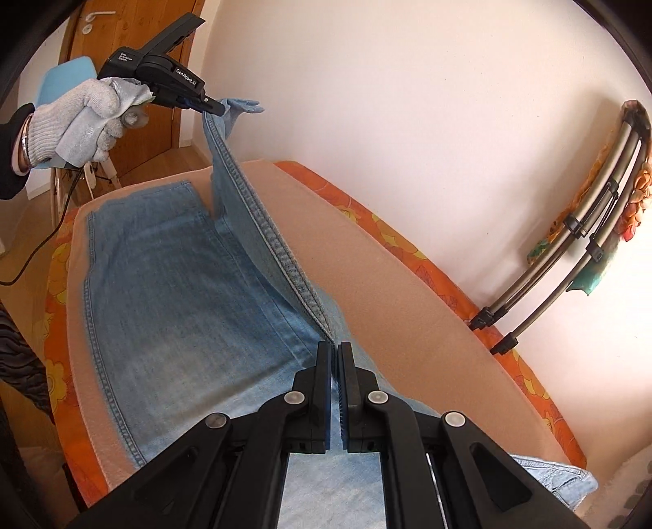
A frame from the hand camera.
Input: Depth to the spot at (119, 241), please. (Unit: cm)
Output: 27.9 centimetres
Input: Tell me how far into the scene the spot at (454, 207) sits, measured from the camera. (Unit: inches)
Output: 15.8 inches
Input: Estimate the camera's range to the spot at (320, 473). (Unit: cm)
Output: 17.4 centimetres
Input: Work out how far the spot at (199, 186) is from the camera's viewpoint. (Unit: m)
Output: 0.437 metres
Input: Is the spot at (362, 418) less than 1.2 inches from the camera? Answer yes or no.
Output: no
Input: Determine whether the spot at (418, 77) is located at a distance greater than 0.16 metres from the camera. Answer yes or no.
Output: yes
